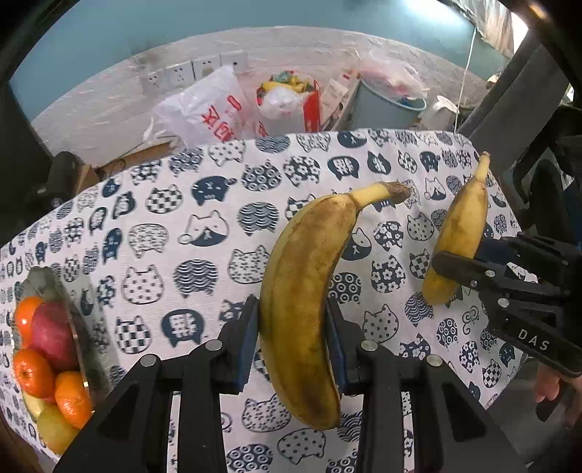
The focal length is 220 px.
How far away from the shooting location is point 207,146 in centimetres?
22.3

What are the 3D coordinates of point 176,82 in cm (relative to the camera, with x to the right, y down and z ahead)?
(-34.8, -50.2, 48.3)

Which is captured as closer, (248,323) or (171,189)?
(248,323)

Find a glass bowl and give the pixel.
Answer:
(46, 290)

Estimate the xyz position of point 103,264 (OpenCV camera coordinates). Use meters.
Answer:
(-0.189, 0.019, 0.169)

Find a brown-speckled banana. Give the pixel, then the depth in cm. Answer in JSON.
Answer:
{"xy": [306, 290], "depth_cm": 10.3}

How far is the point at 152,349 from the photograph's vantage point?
0.486 ft

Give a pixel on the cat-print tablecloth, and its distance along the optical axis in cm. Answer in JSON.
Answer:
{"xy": [174, 225], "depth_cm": 19.8}

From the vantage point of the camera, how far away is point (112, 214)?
18.6 centimetres

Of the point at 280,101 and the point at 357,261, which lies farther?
the point at 280,101

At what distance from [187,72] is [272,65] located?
0.877ft

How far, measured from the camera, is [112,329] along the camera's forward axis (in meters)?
0.14

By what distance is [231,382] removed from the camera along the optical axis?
2.57 inches

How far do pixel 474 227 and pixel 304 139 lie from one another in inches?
7.96

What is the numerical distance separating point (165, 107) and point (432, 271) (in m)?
0.67

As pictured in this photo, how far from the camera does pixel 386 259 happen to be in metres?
0.22

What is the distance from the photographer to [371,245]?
22.6cm

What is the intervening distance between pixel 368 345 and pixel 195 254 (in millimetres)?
167

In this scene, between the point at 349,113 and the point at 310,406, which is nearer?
the point at 310,406

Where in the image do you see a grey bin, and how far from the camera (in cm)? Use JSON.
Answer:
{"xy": [386, 106], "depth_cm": 52.2}

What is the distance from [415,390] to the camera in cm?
6.0
